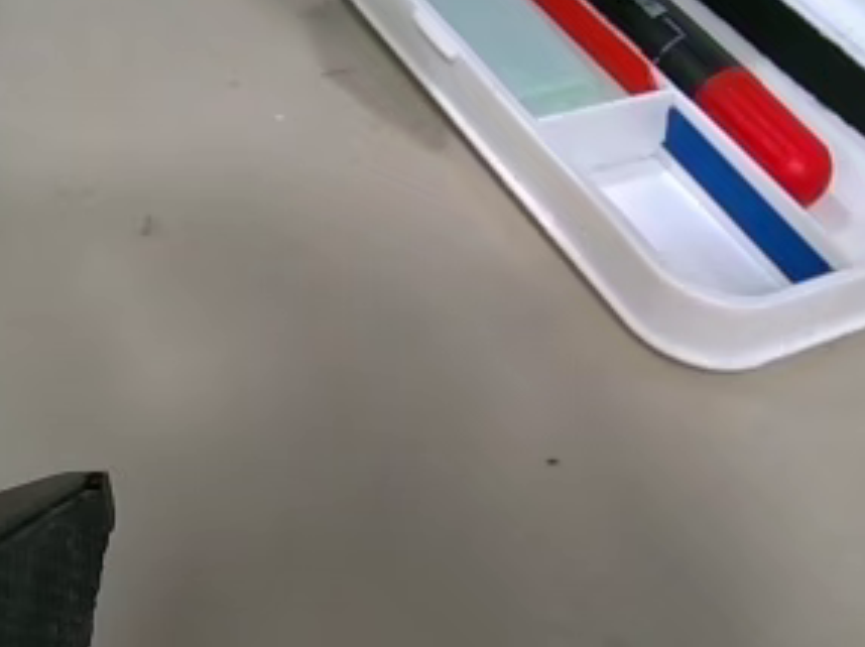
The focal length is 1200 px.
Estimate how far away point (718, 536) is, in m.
0.198
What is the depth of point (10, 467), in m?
0.192
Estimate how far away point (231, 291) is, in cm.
22.7
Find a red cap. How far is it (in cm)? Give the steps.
Location: (739, 104)
Opposite edges: (711, 77), (825, 185)
Span in pixels = √((825 − 711)² + (185 − 77)²) = 157 px
Physical span ≈ 3.5 cm
Distance = focal length × physical span / span in pixels = 1200 × 3.5 / 157 = 26.8 cm
